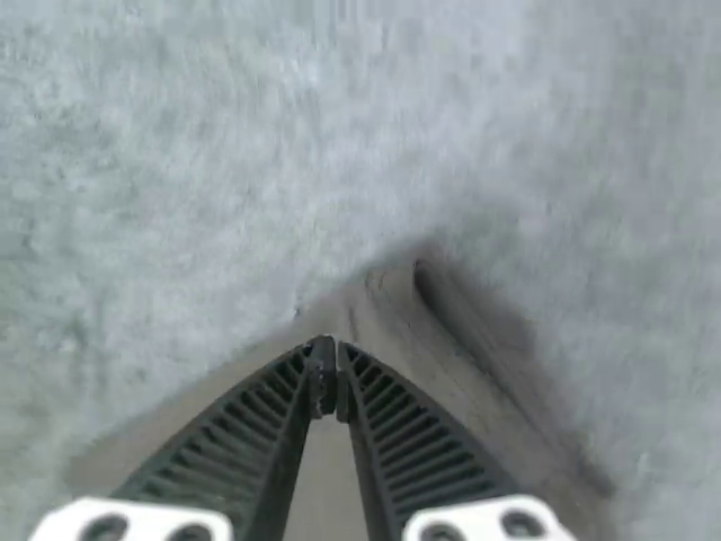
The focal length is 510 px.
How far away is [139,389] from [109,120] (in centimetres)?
10.4

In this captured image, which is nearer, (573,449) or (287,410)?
(287,410)

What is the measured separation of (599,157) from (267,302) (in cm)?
14.1

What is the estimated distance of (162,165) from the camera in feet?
0.63

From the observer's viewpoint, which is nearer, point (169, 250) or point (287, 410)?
point (287, 410)

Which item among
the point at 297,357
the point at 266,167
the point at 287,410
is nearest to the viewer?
the point at 287,410

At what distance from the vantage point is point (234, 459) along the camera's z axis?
0.09 m

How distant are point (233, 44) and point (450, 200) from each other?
0.10 metres

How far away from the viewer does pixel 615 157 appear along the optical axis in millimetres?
198

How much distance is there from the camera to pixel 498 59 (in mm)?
192

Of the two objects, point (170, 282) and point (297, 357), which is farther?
point (170, 282)

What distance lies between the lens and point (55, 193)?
19.0cm

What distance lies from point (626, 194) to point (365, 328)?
11.5 centimetres

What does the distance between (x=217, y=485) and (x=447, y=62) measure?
0.541ft

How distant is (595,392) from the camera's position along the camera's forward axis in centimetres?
21.0

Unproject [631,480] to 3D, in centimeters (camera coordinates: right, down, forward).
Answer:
(11.0, 8.9, 21.6)

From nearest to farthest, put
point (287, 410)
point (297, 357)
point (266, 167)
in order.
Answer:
point (287, 410) < point (297, 357) < point (266, 167)

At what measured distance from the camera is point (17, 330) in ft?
0.65

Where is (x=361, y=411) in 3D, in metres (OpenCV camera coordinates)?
(-0.002, 0.030, 0.107)

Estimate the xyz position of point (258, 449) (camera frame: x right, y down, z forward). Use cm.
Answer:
(-2.1, 3.3, 9.5)

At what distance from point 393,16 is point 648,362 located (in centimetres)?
17.0

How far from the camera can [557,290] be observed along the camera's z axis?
204 mm

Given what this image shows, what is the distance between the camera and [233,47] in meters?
0.19
